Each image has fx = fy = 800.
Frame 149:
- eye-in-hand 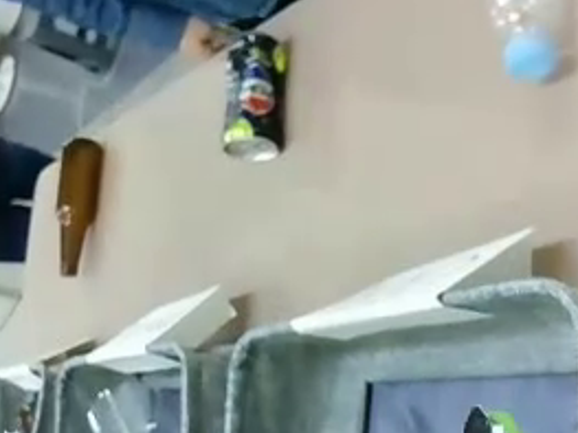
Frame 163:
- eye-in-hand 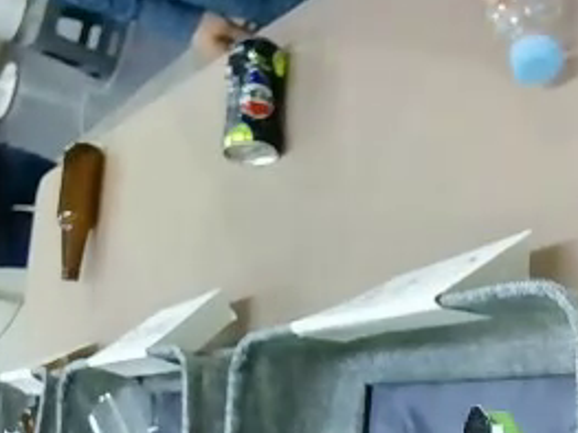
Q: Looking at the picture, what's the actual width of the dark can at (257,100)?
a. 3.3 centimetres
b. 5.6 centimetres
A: b. 5.6 centimetres
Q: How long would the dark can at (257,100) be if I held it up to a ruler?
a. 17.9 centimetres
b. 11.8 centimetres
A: b. 11.8 centimetres
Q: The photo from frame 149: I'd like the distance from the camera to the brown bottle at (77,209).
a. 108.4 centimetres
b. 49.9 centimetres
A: a. 108.4 centimetres
